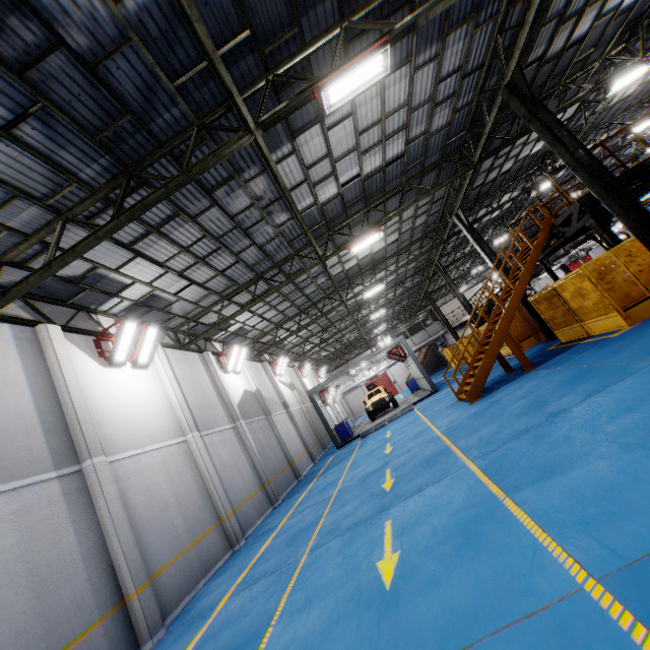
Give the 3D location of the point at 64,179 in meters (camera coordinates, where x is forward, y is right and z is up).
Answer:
(6.93, -5.55, 3.11)

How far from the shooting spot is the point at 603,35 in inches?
480

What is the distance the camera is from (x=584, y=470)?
13.6 ft

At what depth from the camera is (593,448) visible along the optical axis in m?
4.52

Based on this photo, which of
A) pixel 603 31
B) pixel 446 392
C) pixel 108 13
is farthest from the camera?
pixel 446 392

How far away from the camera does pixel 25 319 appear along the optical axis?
8.48 m

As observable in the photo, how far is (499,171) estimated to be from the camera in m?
18.6

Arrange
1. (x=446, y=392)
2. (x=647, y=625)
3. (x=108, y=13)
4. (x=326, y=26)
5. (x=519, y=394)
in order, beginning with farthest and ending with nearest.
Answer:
(x=446, y=392)
(x=519, y=394)
(x=326, y=26)
(x=108, y=13)
(x=647, y=625)

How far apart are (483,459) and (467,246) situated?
28.0 meters

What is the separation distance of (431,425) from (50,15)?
14.0 metres

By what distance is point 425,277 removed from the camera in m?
29.9

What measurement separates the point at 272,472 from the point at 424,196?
14.7 metres

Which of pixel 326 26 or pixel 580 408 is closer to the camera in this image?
pixel 580 408

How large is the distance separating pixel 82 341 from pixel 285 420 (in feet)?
46.7

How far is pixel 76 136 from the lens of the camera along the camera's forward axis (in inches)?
250

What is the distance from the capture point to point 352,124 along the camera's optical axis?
9773 millimetres

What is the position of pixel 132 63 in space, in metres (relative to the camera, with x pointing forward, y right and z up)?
(5.81, -3.44, 4.67)

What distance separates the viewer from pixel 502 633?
265cm

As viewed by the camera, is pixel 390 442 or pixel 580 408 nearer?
pixel 580 408

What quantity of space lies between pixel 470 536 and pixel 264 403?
1645cm

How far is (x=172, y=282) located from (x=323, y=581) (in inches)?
413

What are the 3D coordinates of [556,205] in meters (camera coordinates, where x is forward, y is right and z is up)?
(34.34, 24.42, 12.61)

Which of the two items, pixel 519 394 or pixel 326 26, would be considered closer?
pixel 326 26
